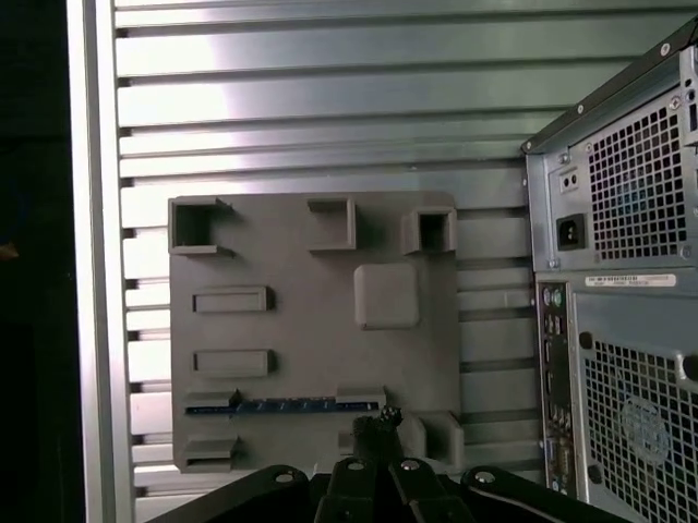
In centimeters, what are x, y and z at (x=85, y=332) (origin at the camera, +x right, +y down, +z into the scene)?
(-20.0, 5.0, 32.6)

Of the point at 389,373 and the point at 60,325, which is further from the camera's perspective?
the point at 60,325

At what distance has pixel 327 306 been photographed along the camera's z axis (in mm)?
325

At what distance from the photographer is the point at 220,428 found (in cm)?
32.1

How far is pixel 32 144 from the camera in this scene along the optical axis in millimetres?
1119

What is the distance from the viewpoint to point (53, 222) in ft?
3.629

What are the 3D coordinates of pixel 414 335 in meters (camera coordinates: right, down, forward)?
(0.051, 0.051, 0.327)

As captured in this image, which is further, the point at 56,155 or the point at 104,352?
the point at 56,155

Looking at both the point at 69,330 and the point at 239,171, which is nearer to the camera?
the point at 239,171

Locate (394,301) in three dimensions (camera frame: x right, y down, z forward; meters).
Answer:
(0.020, 0.015, 0.189)

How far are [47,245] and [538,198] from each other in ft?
3.945

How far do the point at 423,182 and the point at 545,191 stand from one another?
0.092 metres

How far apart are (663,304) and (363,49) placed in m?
0.271

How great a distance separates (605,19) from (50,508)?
4.726 ft

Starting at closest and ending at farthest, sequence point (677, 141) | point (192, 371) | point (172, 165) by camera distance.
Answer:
point (677, 141)
point (192, 371)
point (172, 165)

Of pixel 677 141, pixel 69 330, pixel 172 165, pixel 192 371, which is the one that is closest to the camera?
pixel 677 141

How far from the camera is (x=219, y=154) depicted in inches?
13.16

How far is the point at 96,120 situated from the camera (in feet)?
1.097

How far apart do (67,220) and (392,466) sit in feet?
4.090

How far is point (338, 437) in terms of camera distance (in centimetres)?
32.1

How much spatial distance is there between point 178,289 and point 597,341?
284 millimetres

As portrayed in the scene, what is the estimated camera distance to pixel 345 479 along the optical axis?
0.105 m

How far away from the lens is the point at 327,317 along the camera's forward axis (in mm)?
325
